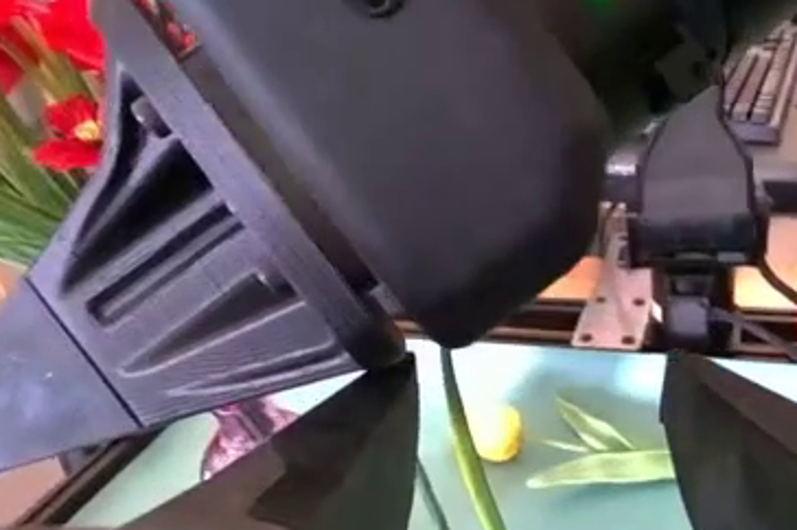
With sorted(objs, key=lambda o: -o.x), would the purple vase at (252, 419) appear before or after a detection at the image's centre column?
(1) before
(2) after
2
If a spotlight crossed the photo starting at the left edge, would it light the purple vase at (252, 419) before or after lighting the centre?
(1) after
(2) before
2
